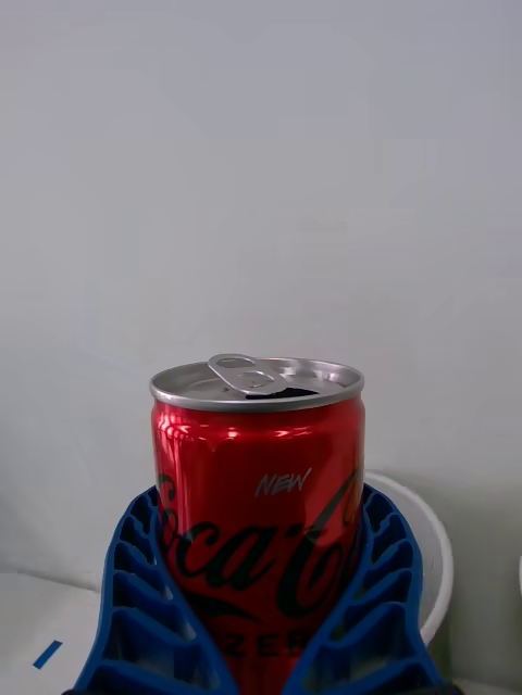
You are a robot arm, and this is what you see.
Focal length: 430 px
With the point at (312, 168) as zero, what's the depth of the point at (19, 204)? Answer in a sentence. -> From the camera, the point at (19, 204) is more distant than the point at (312, 168) by 11.3 cm.
With the point at (452, 84) as zero, what's the depth of the point at (287, 294)? Answer in a sentence. -> From the camera, the point at (287, 294) is more distant than the point at (452, 84) by 8.3 cm.
With the point at (475, 192) as zero, what's the depth of the point at (88, 641)? Answer in a sentence. -> From the camera, the point at (88, 641) is more distant than the point at (475, 192) by 29.6 cm.
How far are the point at (452, 84) and the point at (475, 192) from each other? Answer in a sentence. -> The point at (452, 84) and the point at (475, 192) sit about 6.3 cm from each other.
What's the depth to the point at (264, 66)? Answer in a sentence. -> The point at (264, 66) is at a depth of 28.6 cm.
Now find how far the point at (312, 168) is from the point at (88, 641). Answer in a sentence. -> A straight line from the point at (88, 641) to the point at (312, 168) would be 62.2 cm long.
